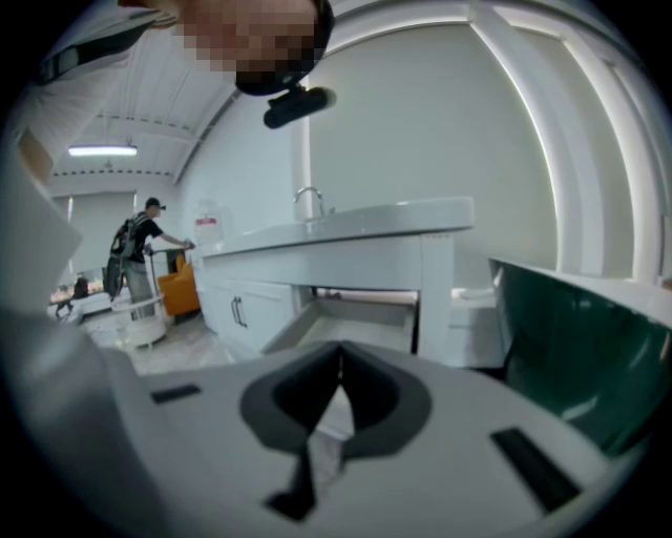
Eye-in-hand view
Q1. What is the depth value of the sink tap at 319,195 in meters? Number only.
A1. 0.763

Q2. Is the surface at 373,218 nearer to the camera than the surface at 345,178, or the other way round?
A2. surface at 373,218

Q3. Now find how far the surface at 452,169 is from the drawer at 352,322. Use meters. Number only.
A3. 0.889

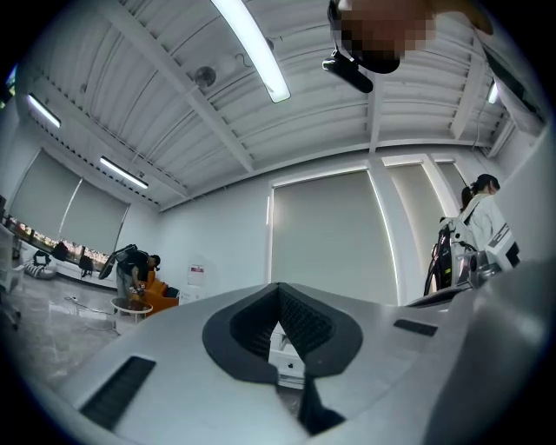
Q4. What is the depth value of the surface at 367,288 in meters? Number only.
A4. 1.194

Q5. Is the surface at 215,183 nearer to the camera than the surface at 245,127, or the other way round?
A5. surface at 245,127

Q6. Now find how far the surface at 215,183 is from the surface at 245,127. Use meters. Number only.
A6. 1.314

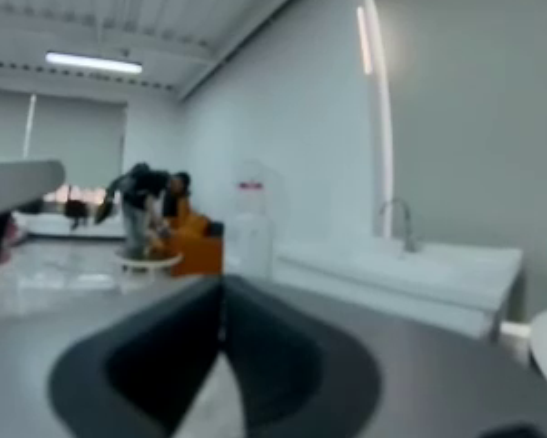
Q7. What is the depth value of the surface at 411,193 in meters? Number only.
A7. 1.537

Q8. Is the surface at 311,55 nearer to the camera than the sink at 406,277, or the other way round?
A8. sink at 406,277

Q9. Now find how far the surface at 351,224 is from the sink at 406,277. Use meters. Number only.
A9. 0.793

